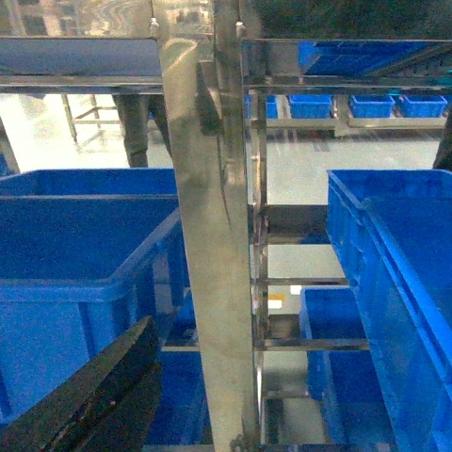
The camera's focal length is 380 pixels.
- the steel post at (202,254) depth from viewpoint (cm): 22
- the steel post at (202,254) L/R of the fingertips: left
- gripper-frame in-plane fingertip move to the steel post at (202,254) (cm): left by 5; down by 5
